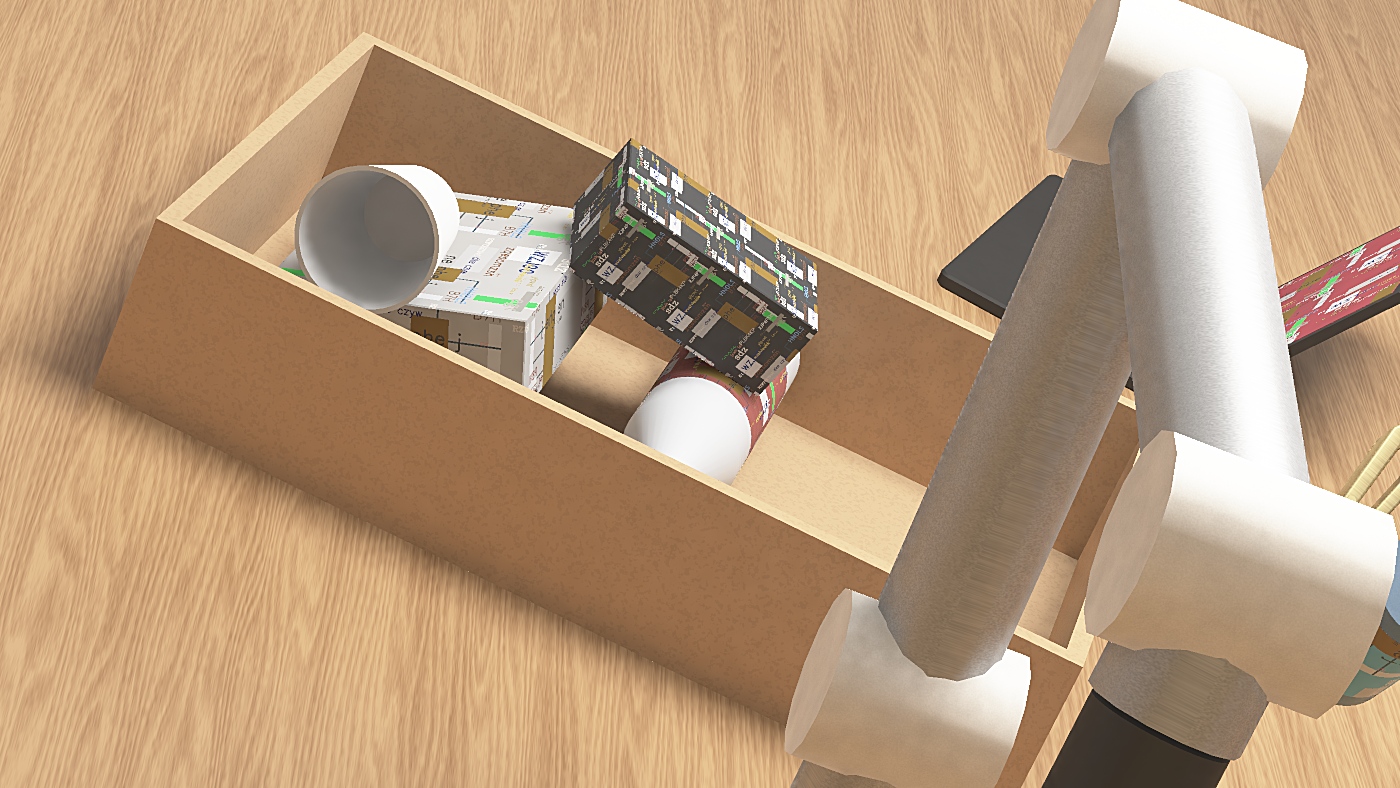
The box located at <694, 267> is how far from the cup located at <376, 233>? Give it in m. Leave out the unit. 0.20
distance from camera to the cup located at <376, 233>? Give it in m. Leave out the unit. 2.55
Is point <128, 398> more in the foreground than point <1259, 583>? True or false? False.
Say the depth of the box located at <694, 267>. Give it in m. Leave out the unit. 2.57
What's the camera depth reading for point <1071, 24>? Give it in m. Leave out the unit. 3.74
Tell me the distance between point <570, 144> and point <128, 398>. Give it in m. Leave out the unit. 0.43
